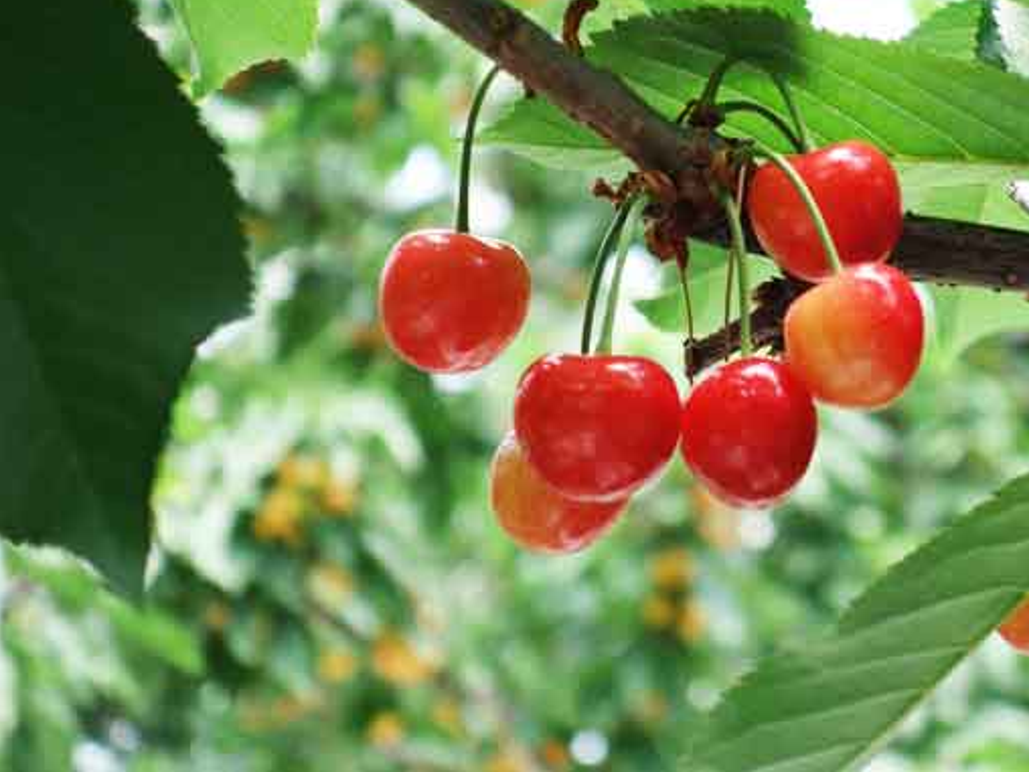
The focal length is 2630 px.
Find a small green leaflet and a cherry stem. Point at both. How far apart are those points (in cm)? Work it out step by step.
Small green leaflet: pixel (869, 102), depth ≈ 36.5 cm
Cherry stem: pixel (468, 148), depth ≈ 38.7 cm
Gap across the image ≈ 5.8 cm
Depth gap = 38.7 − 36.5 = 2.2 cm
Distance = √(gap across the image² + depth gap²) = √(5.8² + 2.2²) = 6.2 cm
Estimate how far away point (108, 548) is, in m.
0.286
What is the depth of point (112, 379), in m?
0.286
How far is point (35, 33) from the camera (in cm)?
28.3
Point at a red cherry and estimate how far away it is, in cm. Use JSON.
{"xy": [596, 422], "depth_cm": 35.5}
